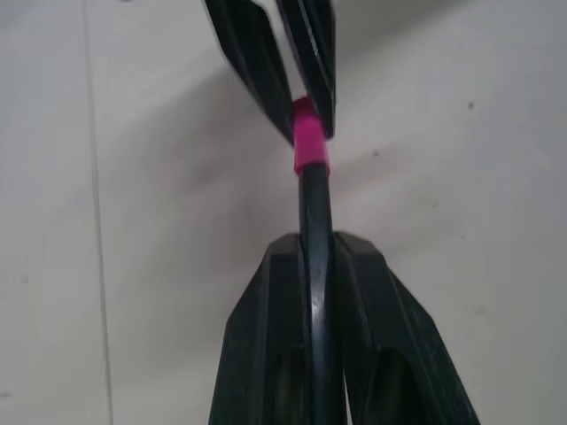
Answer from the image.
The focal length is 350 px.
real distance the spot at (99, 184) to the black marker located at (313, 203): 24.4 cm.
the black marker located at (313, 203) depth value: 9.6 cm.
distance from the spot at (325, 19) to the spot at (275, 96): 2.9 cm.
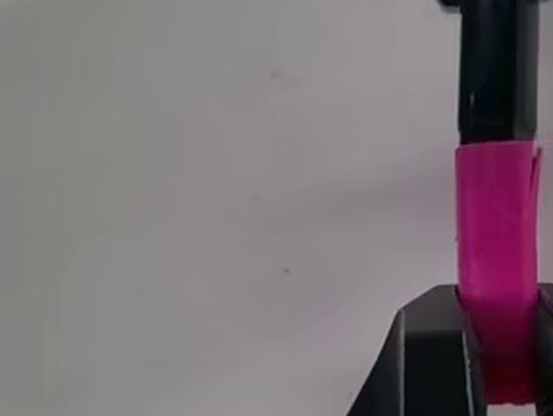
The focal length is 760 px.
real distance the pink cap located at (498, 247) to the spot at (507, 76): 2.3 cm.
the spot at (501, 338) depth value: 8.8 cm.
distance from the spot at (480, 18) to the spot at (498, 328): 4.0 cm.
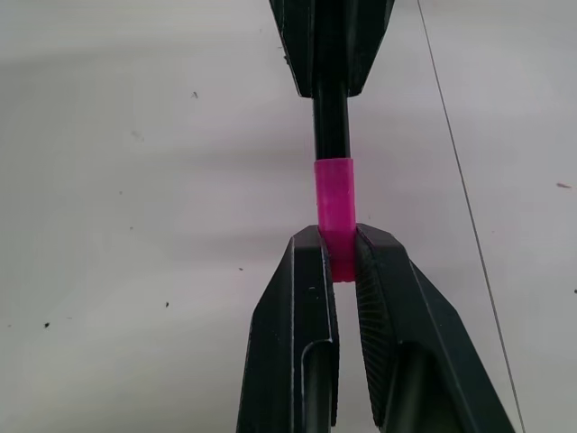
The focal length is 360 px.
real distance the spot at (395, 276) to the cap located at (334, 216): 2.8 cm.
the spot at (317, 139) depth value: 9.7 cm.
distance from the spot at (322, 97) to the spot at (318, 124): 0.7 cm.
